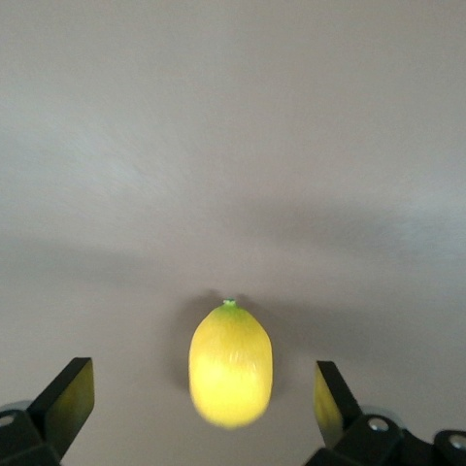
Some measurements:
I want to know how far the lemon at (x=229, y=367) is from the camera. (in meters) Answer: Its depth is about 0.259 meters.
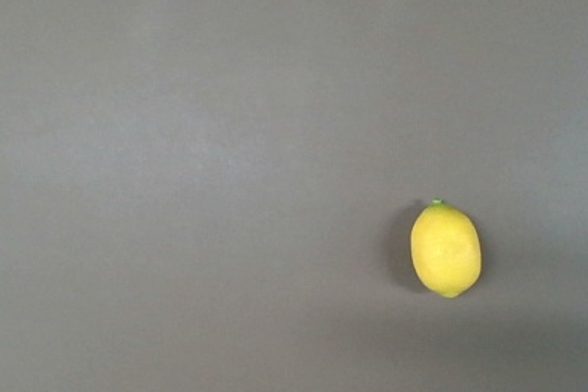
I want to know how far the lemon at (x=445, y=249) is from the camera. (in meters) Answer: Its depth is about 0.529 meters.
